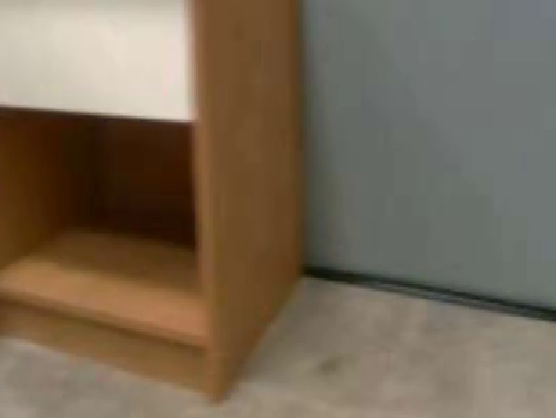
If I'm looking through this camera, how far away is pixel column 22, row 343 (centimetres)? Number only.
95.8
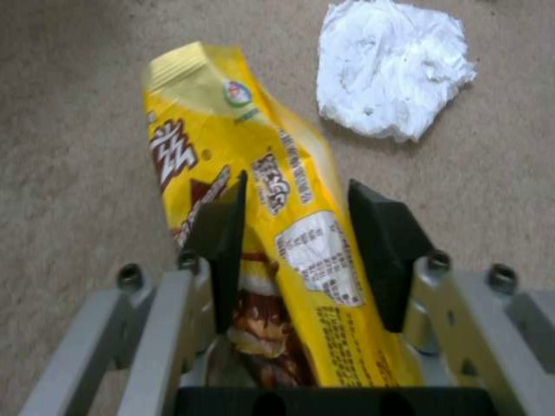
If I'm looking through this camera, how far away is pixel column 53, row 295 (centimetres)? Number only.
11.7
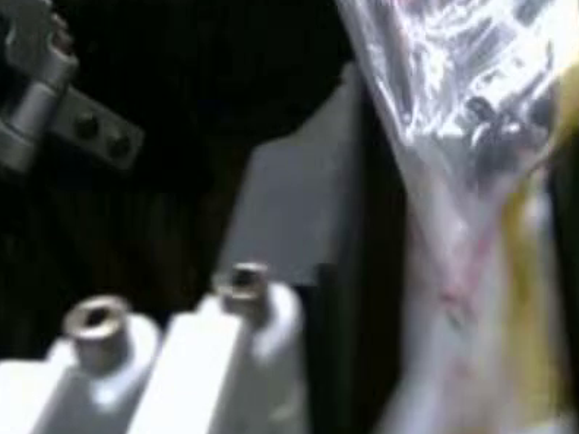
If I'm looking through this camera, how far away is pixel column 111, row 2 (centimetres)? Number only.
17.6
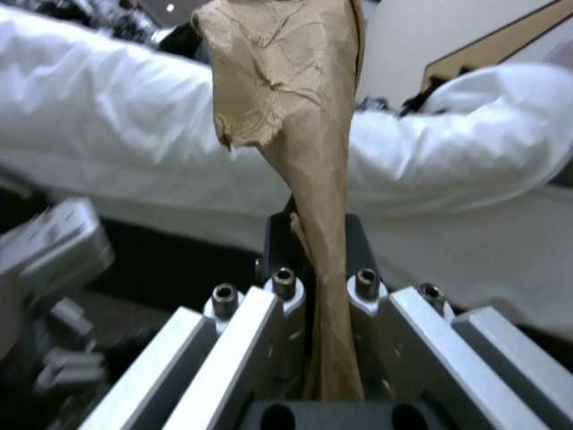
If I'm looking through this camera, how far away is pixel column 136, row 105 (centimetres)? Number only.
45.9
